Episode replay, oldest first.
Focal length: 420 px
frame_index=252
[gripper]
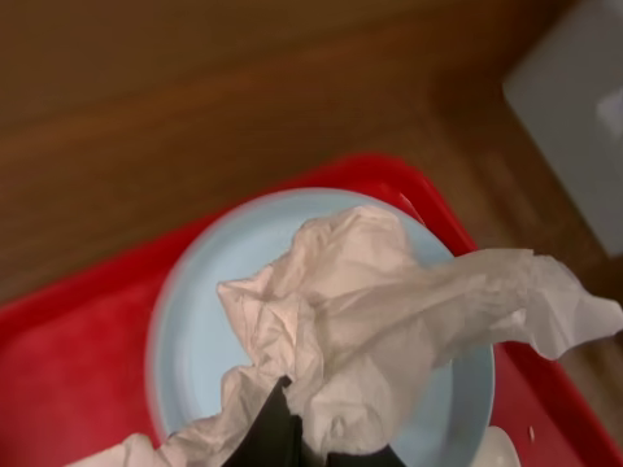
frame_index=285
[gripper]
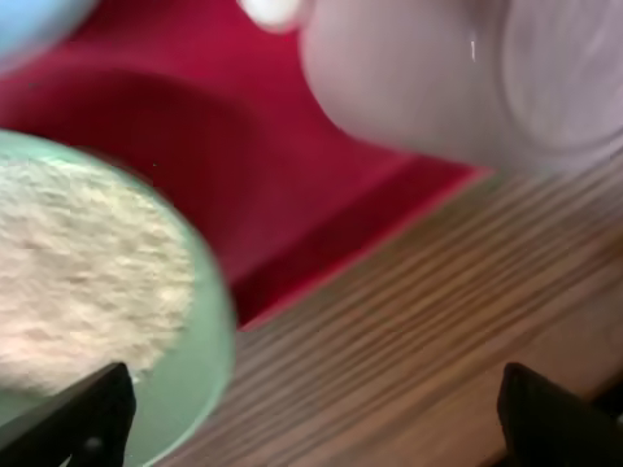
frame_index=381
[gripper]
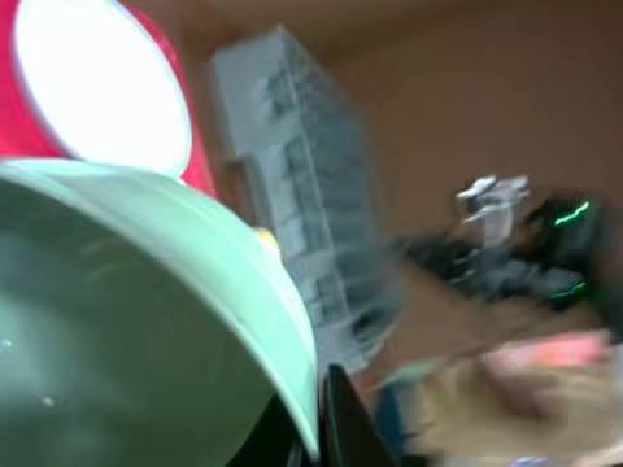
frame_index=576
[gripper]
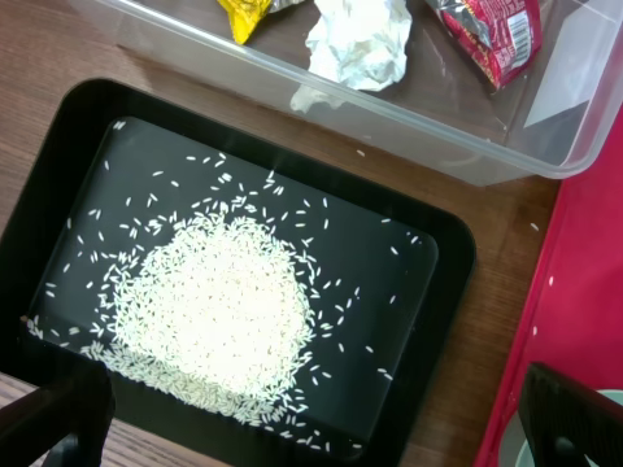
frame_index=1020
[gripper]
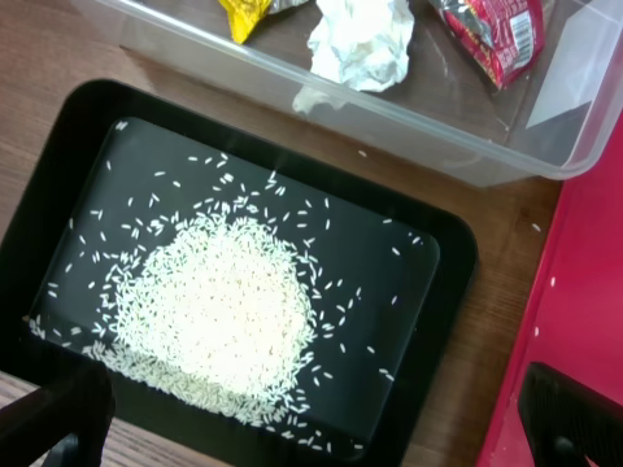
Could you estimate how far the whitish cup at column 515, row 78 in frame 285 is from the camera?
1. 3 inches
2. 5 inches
1. 3 inches
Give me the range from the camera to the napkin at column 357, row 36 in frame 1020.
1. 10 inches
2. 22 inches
1. 10 inches
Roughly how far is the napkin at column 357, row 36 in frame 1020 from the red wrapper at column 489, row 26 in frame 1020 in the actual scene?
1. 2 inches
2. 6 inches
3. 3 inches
3. 3 inches
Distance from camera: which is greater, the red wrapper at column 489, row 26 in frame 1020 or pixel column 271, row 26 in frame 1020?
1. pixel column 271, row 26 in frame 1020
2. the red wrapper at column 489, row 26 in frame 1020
1. pixel column 271, row 26 in frame 1020
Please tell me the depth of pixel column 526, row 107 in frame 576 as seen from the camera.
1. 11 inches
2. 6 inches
1. 11 inches
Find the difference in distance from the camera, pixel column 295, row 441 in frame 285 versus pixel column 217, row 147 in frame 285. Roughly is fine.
3 inches
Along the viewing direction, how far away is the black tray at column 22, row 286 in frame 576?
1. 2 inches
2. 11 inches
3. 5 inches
2. 11 inches
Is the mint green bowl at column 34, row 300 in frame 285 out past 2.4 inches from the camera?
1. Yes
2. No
1. Yes
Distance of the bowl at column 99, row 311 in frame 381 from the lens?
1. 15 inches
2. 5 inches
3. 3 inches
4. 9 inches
2. 5 inches
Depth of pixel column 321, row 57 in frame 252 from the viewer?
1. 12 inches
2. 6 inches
1. 12 inches
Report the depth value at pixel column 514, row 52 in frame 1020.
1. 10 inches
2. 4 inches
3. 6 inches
1. 10 inches
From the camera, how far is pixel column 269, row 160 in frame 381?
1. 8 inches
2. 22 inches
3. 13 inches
2. 22 inches
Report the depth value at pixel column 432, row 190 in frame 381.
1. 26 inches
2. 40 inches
2. 40 inches
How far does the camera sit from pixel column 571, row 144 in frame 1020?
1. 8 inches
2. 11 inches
1. 8 inches
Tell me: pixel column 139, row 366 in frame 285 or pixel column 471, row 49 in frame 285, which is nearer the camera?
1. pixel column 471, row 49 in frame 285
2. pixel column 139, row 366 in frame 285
1. pixel column 471, row 49 in frame 285
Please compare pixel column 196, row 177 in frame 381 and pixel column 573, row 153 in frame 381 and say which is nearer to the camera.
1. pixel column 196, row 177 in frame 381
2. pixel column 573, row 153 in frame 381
1. pixel column 196, row 177 in frame 381
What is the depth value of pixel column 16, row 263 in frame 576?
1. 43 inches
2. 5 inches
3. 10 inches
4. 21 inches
3. 10 inches
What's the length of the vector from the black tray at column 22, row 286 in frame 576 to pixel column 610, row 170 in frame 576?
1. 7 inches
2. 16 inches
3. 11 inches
2. 16 inches
